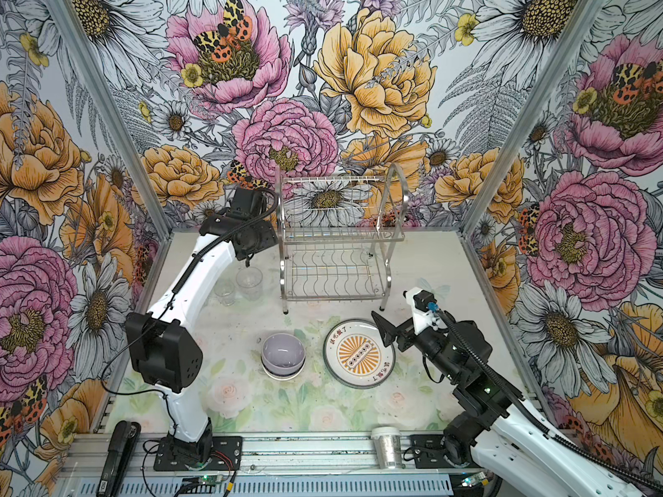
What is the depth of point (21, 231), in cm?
63.7
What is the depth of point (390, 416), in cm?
81.2
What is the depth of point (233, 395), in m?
0.845
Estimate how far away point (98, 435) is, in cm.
80.3
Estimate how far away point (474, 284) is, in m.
1.102
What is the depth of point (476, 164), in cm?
108.2
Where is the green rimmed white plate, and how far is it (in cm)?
(380, 381), 83.7 cm
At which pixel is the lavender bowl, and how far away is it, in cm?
(283, 354), 86.6 cm
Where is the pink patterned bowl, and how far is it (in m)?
(289, 377), 0.812 m
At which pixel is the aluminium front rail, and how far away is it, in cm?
(276, 451), 76.6 cm
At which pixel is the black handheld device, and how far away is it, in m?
(124, 434), 0.735 m
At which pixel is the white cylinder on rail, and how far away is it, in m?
(387, 440), 0.726 m
